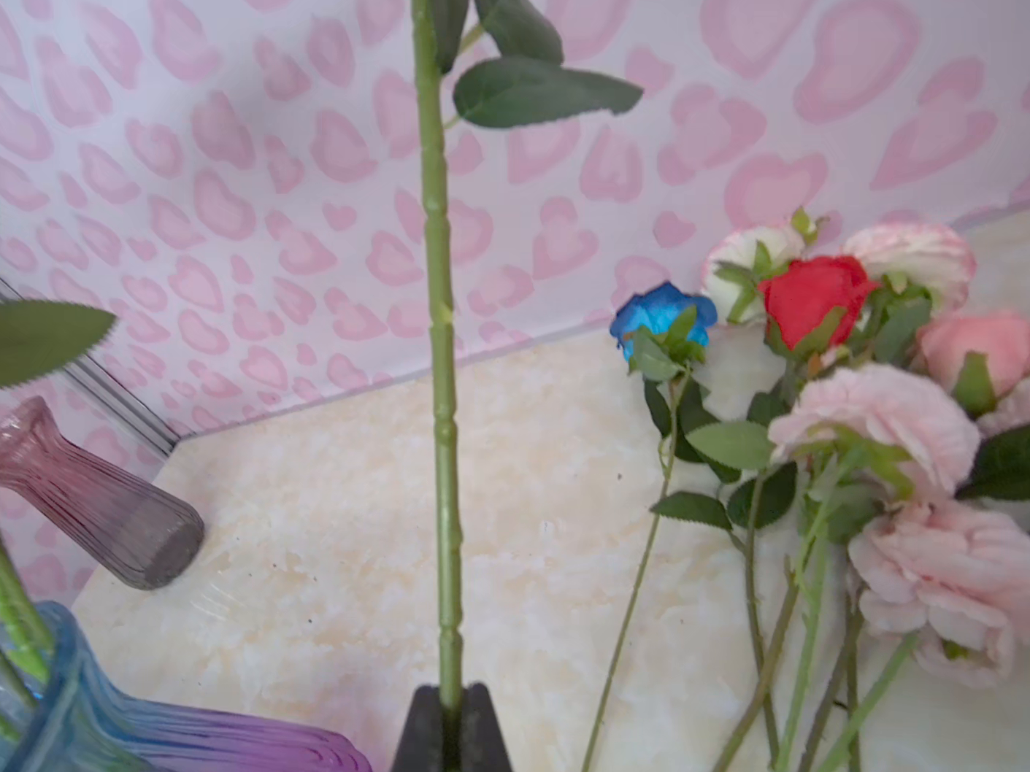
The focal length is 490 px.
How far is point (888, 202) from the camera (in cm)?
40.0
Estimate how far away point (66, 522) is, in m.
0.50
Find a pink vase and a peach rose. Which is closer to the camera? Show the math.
Pink vase: pixel (136, 528), depth ≈ 53.4 cm
Peach rose: pixel (949, 565), depth ≈ 20.5 cm
Comparison: 20.5 < 53.4
Closer: peach rose
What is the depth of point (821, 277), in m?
0.28
